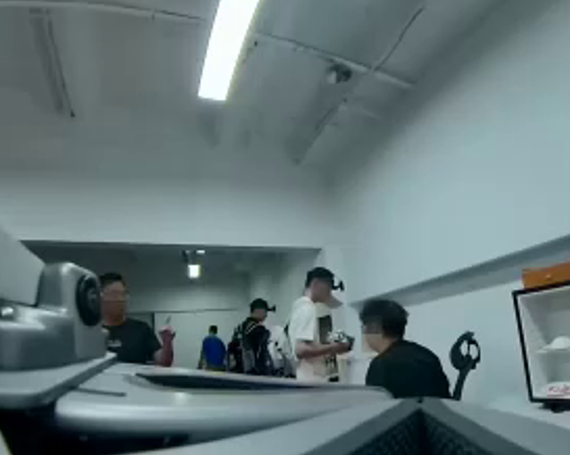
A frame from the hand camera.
| camera range to the surface at <514, 278> | 5 feet |
| estimated 3D distance, the surface at <180, 170> to the surface at <531, 385> | 12 feet |
| distance camera to the surface at <228, 197> | 12 feet |
| the surface at <234, 213> → the surface at <514, 278> length | 9 feet |
| 3D distance between the surface at <426, 63> and the surface at <228, 197> | 8 feet |
